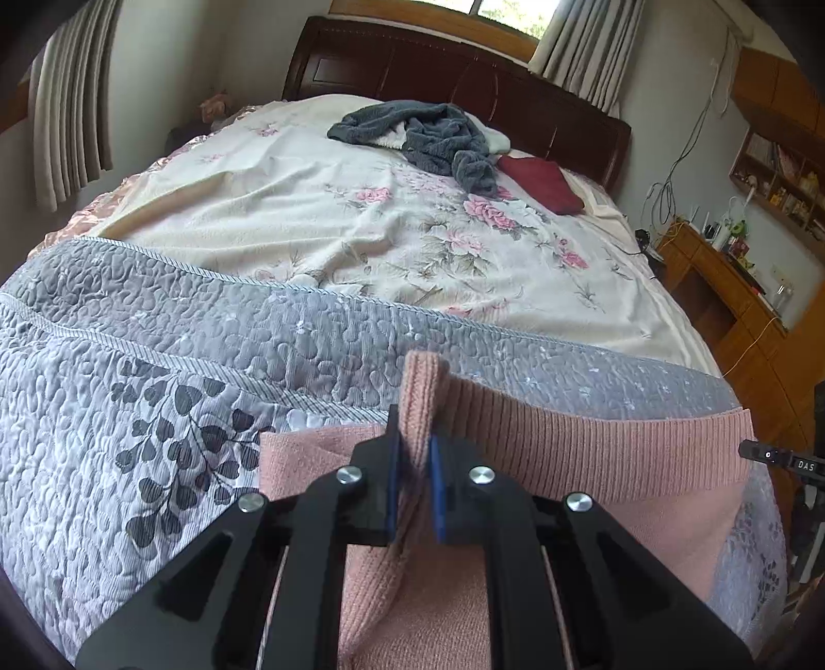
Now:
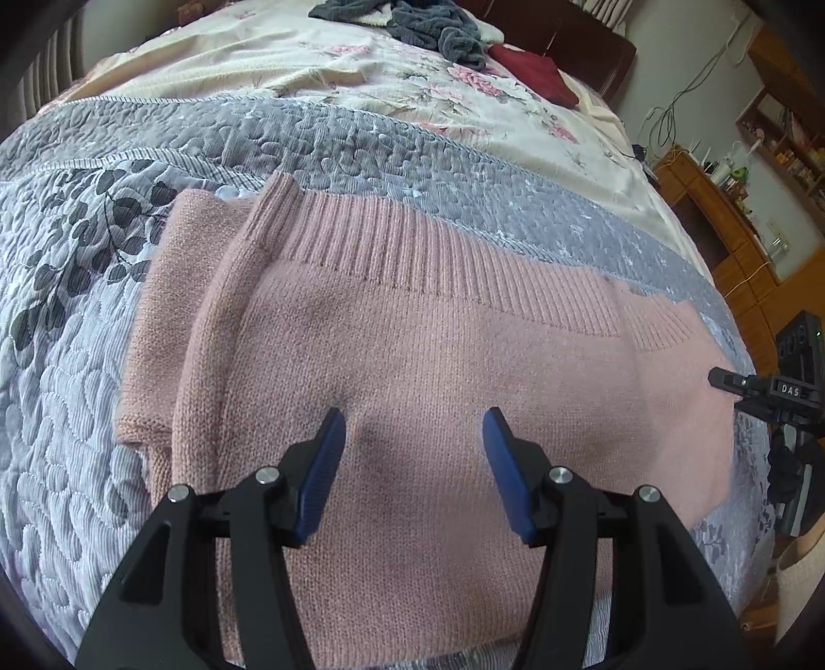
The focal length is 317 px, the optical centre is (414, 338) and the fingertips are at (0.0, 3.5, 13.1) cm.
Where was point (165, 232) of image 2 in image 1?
[262, 473]
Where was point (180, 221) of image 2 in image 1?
[273, 469]
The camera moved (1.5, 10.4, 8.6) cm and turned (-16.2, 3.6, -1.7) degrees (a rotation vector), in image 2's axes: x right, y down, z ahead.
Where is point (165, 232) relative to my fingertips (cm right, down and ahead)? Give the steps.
In image 1: (262, 473)
Lens distortion: too large to triangulate
Depth by eye ≈ 13.6 cm
Right of the camera ≈ -14.7 cm
Down from the camera ≈ -6.2 cm
Offset = (right, down, depth) - fingertips = (-14.7, -6.2, 13.6) - (0.0, 3.5, 13.1) = (-14.7, -9.7, 0.5) cm
Would the fingertips close on that exact spot? no
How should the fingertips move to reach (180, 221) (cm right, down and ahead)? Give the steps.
In image 1: (273, 469)
Lens distortion: too large to triangulate
Depth by eye ≈ 14.0 cm
Right of the camera ≈ -13.9 cm
Down from the camera ≈ -6.9 cm
Offset = (right, down, depth) - fingertips = (-13.9, -6.9, 14.0) - (0.0, 3.5, 13.1) = (-13.9, -10.4, 0.9) cm
Would the fingertips close on that exact spot? no
